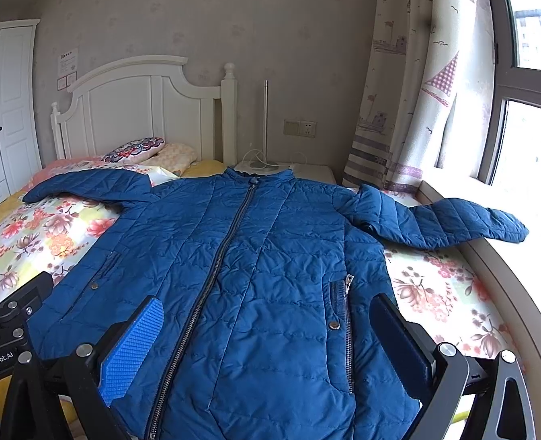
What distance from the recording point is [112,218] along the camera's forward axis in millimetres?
488

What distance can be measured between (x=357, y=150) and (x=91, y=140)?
166.9 cm

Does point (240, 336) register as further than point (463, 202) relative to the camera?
No

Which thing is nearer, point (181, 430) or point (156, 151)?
point (181, 430)

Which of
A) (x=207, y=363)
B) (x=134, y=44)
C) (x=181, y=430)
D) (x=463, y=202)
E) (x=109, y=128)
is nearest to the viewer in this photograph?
(x=181, y=430)

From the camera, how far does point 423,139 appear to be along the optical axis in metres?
0.547

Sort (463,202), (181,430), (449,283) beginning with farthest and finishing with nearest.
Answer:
(463,202)
(449,283)
(181,430)

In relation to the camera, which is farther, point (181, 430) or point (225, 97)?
point (225, 97)

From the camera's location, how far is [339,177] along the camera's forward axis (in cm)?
131.9

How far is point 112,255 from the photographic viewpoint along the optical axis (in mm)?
353

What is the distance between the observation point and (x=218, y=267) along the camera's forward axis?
0.343 meters

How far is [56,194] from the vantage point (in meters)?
0.480

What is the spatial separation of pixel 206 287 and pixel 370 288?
0.724 ft

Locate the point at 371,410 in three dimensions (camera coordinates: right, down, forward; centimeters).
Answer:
(9.5, 17.6, 16.6)

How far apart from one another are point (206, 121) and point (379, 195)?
3.469 ft

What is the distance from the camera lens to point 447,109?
0.492 meters

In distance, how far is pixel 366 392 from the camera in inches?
7.25

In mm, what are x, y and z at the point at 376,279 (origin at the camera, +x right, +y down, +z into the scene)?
(152, 83, 323)

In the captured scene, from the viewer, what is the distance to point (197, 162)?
128.0cm

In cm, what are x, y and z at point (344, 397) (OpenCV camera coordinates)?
(7.1, 16.6, 18.1)

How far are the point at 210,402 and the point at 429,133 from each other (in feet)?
2.352

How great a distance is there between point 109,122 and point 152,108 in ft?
1.199

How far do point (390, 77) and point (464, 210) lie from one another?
0.691m
